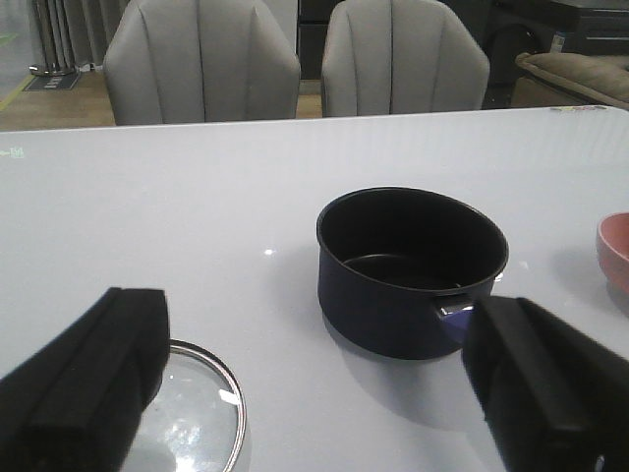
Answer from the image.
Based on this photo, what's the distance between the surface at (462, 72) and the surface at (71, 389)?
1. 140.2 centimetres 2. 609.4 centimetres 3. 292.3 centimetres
1
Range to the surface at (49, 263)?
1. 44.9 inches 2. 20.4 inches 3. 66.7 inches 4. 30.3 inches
2
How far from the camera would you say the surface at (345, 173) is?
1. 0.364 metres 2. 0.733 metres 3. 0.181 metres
2
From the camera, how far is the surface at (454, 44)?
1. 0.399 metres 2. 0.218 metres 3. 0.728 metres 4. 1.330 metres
4
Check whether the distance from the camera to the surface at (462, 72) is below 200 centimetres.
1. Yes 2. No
1
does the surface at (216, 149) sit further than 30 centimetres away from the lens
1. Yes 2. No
1
